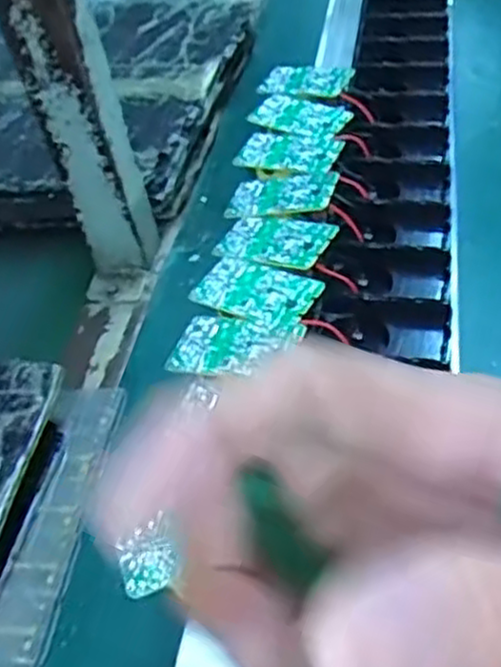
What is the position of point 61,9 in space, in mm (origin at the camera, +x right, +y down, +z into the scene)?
(-102, -177, 433)

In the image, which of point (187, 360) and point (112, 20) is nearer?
point (187, 360)

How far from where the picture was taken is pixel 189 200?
616 mm

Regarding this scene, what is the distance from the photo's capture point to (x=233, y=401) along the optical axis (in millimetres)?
137

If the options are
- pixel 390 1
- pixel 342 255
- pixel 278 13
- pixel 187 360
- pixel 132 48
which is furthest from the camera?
pixel 278 13

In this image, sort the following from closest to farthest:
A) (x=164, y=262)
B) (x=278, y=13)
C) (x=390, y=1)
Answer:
(x=164, y=262), (x=390, y=1), (x=278, y=13)

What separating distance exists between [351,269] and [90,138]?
0.184 m

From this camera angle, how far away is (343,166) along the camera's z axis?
472 millimetres

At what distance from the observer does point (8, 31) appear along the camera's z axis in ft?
1.454

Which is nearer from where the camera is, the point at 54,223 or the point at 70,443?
the point at 70,443

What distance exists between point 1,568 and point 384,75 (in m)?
0.430

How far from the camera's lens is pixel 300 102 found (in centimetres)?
51.9

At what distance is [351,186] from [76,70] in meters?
0.173

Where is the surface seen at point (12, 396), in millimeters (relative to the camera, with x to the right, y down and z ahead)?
(-131, 35, 431)

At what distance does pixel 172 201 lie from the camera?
1.945ft

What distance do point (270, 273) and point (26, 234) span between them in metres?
0.276

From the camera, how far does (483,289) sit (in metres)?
0.494

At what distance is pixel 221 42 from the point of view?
713 mm

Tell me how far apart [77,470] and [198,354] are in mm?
116

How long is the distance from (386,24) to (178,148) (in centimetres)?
20.3

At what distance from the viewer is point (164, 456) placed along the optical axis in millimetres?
134

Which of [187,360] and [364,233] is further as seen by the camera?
[364,233]

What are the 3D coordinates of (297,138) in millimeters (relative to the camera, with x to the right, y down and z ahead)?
(31, -125, 490)
